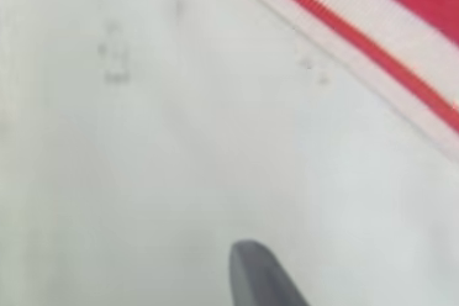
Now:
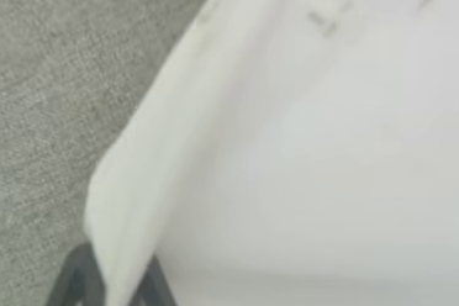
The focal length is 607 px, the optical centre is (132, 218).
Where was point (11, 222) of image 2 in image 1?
out of view
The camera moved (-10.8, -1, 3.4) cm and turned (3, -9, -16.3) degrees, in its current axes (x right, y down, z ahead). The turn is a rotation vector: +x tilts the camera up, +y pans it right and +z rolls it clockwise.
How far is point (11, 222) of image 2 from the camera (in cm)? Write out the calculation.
Match in image 1: out of view, so can't triangulate
Depth ≈ 13.3 cm
